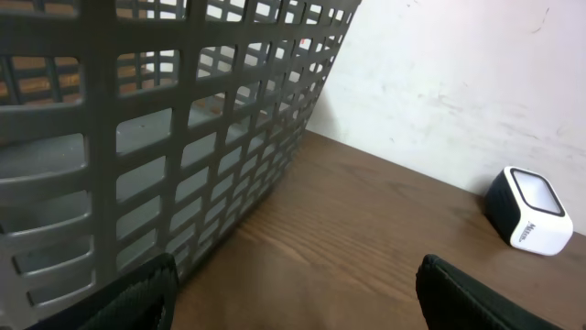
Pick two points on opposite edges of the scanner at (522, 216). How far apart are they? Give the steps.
Actual size ≈ 11.1 cm
Edge pixels: (499, 234), (555, 192)
Size in pixels = √((555 - 499)² + (234 - 192)²) = 70 px
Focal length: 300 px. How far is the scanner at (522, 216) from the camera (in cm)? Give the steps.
Depth = focal length × actual size / size in pixels = 300 × 11.1 / 70 = 47.6 cm
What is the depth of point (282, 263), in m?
0.320
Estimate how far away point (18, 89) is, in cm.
27.9
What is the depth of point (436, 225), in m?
0.460
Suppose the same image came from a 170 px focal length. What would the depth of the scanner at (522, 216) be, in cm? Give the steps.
Depth = focal length × actual size / size in pixels = 170 × 11.1 / 70 = 27.0 cm
